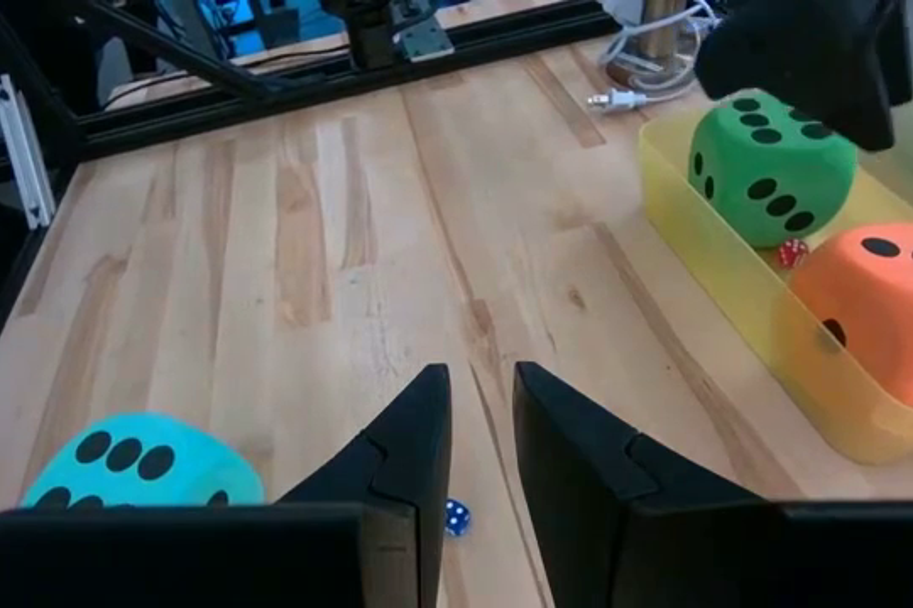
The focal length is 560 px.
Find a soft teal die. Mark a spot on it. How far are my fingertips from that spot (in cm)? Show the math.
Where the fingertips would meet: at (495, 397), depth: about 10.9 cm
Soft teal die: at (141, 461), depth: about 25.2 cm
Forward = object depth - fingertip depth = 25.2 - 10.9 = 14.3 cm
Right of the fingertips: about -14.9 cm
Down from the fingertips: about 5.4 cm
Distance = sqrt(forward^2 + right^2 + down^2) = sqrt(14.3^2 + (-14.9)^2 + 5.4^2) = 21.3 cm
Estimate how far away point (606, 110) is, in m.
0.529
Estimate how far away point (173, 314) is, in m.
0.431
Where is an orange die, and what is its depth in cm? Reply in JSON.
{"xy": [888, 284], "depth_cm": 24.2}
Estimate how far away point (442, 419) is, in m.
0.084
